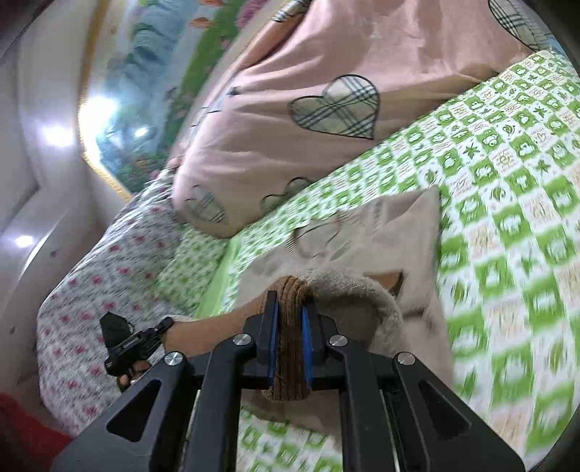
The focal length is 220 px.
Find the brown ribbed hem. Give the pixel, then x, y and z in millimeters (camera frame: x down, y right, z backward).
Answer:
(288, 367), at (63, 1, -100)

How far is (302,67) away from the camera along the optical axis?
0.393 metres

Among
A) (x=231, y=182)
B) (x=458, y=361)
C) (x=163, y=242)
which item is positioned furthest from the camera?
(x=163, y=242)

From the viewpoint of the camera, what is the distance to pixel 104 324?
304mm

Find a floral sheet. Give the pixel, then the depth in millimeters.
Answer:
[109, 276], 623 millimeters

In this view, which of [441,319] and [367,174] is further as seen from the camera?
[367,174]

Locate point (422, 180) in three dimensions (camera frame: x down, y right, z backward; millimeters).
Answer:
(-92, 207, -289)

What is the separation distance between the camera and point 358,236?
0.361 metres

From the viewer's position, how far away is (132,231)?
739 mm

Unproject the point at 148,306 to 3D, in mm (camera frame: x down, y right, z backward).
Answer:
(258, -549, -734)

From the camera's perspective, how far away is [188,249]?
87.8 cm

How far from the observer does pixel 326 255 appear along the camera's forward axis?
40.2cm

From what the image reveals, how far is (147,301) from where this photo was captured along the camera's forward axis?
737mm

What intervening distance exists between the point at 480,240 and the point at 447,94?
348 millimetres

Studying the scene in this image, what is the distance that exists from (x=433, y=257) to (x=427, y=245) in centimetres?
2.0

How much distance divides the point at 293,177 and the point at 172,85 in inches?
28.06

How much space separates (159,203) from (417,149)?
981mm

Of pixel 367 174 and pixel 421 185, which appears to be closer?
pixel 421 185

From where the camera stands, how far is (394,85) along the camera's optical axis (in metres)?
0.335
